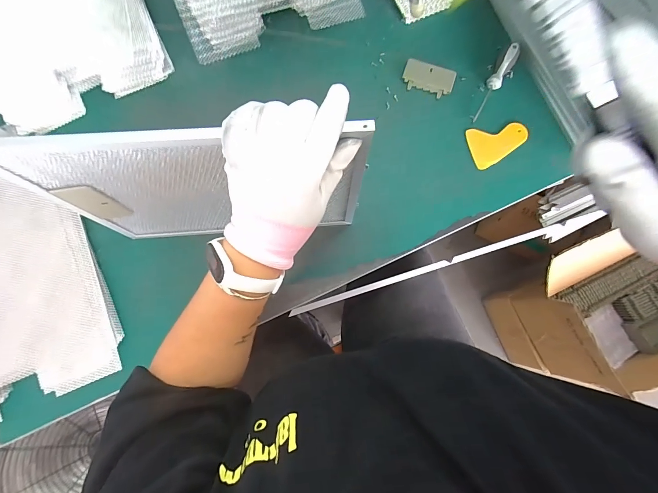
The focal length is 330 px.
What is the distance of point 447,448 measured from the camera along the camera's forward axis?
0.22 m

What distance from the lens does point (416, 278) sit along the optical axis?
641 millimetres

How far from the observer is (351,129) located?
0.861 ft

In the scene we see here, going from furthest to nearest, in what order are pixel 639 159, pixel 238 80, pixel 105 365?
pixel 238 80
pixel 105 365
pixel 639 159

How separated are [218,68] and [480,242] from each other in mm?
1061

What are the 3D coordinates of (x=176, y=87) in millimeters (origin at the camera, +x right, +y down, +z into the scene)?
(-258, -270, 552)

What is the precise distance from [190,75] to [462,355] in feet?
1.93

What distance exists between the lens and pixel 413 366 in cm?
29.4

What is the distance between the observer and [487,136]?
53.6cm

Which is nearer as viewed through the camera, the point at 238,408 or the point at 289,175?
the point at 289,175

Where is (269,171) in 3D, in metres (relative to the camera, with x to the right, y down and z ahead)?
(-0.046, -0.058, 0.252)

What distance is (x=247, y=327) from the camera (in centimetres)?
32.5

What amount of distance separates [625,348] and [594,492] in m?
0.96

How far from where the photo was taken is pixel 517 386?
260 millimetres

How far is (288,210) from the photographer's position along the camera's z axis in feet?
0.87

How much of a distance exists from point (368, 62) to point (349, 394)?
53.0 cm

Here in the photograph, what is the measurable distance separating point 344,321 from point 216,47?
1.738 ft

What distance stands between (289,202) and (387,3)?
52.9 cm

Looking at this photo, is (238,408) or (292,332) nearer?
(238,408)

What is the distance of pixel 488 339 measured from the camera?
1.21 m

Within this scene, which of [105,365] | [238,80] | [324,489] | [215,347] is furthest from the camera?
[238,80]

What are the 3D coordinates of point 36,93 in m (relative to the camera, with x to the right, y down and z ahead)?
(-0.461, -0.242, 0.513)

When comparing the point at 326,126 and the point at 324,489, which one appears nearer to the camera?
the point at 324,489
